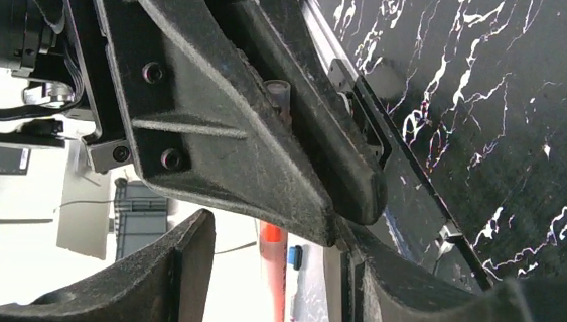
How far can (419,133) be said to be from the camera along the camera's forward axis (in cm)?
39.5

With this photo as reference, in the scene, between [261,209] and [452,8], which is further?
[452,8]

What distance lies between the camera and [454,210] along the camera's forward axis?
0.342m

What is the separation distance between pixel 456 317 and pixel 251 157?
81 millimetres

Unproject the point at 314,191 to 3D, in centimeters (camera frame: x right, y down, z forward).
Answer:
(0.7, 0.7, 10.1)

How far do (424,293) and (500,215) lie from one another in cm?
25.6

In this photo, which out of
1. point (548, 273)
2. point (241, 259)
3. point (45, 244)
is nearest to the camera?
point (548, 273)

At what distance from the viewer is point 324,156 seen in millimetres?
115

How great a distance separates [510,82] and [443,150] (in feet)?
0.273

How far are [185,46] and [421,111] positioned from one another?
318 millimetres

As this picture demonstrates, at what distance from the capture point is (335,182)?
11.3cm

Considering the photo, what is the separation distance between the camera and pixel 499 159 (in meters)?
0.299

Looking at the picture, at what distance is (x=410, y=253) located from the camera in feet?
1.333

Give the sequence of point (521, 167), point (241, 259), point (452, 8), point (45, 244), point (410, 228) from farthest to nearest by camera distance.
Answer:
point (45, 244) → point (241, 259) → point (410, 228) → point (452, 8) → point (521, 167)

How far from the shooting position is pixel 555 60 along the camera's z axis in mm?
257

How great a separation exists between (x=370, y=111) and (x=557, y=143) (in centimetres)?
25.5

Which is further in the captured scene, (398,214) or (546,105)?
(398,214)

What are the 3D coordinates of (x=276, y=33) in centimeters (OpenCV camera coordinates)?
(-0.2, -3.6, 12.4)

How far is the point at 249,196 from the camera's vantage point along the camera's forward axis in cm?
12.6

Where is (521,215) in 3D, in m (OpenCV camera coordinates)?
(0.154, 0.035, 0.278)

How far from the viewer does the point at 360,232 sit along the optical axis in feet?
0.373

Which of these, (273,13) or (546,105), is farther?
(546,105)

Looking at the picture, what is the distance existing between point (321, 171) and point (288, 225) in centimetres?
1.7
